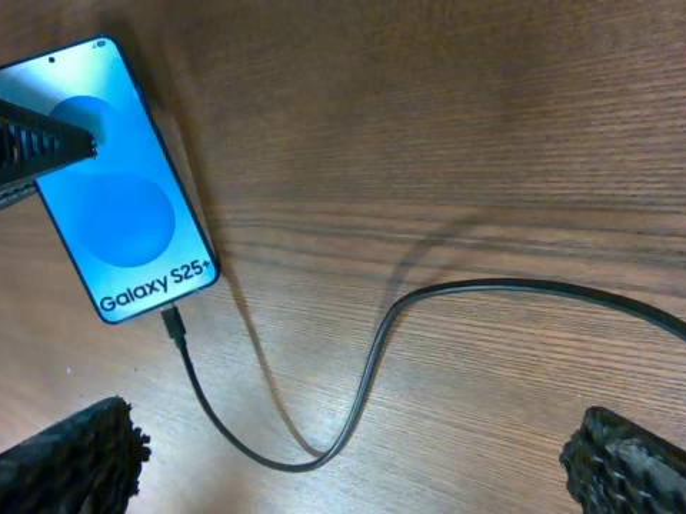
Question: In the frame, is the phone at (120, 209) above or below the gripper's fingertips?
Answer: above

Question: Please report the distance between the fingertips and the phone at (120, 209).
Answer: 0.233 meters

